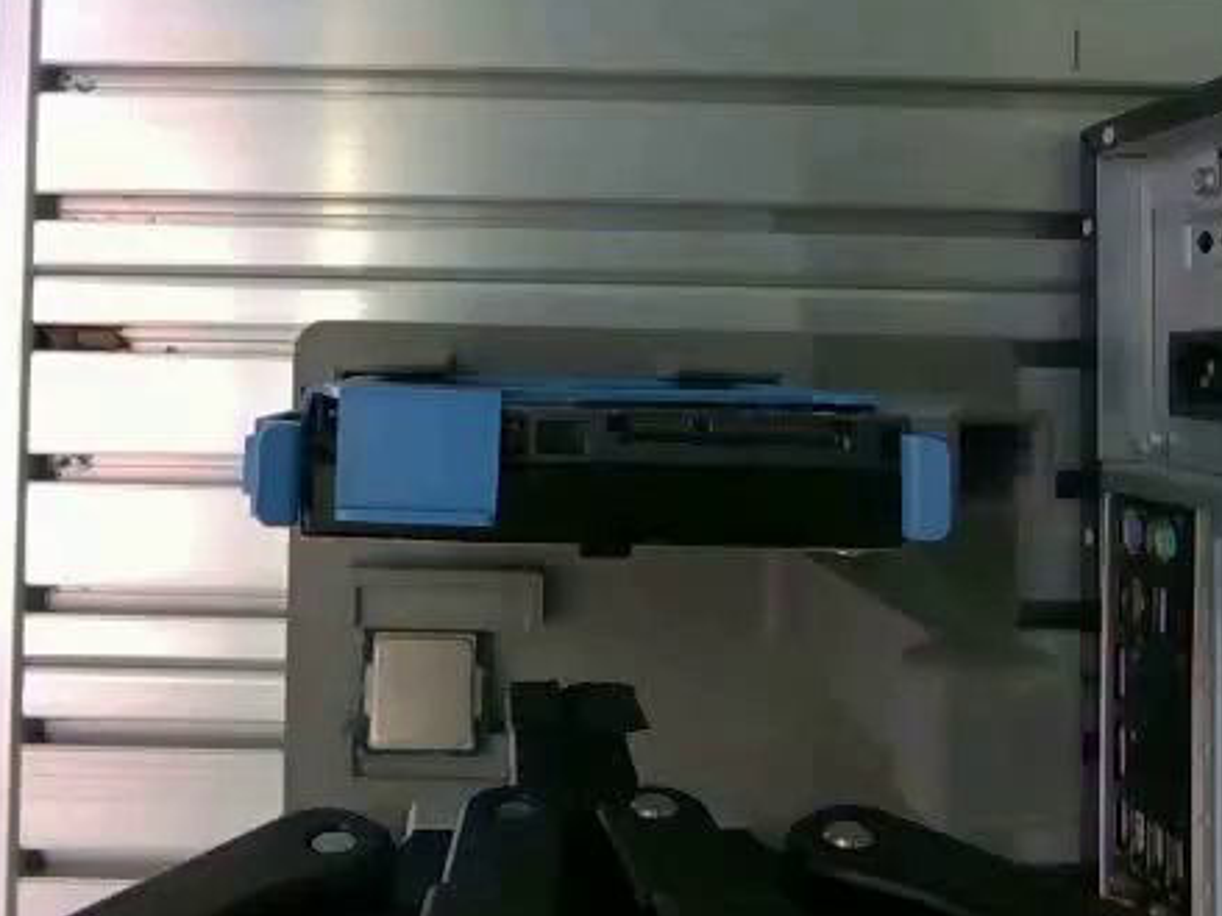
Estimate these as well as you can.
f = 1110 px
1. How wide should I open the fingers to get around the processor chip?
About 3.5 cm.
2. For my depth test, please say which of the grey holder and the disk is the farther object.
The grey holder.
